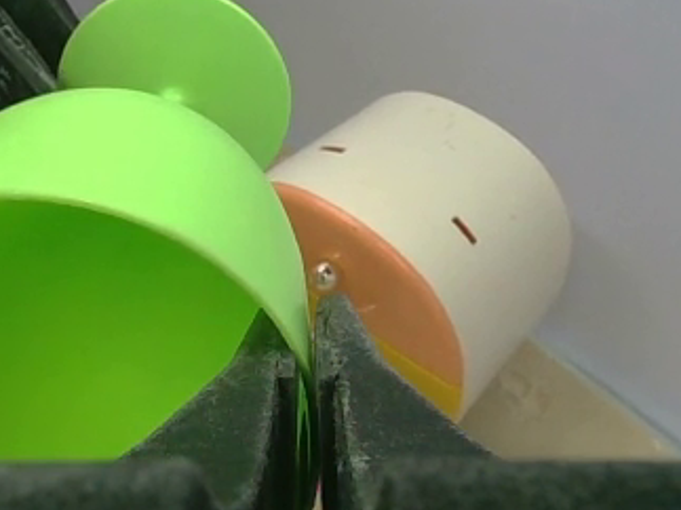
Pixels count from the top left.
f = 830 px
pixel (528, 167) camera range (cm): 62
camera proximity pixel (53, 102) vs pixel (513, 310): pixel (53, 102)
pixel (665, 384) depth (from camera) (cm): 76
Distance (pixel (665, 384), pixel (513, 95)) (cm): 29
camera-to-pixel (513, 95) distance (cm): 72
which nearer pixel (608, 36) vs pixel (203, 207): pixel (203, 207)
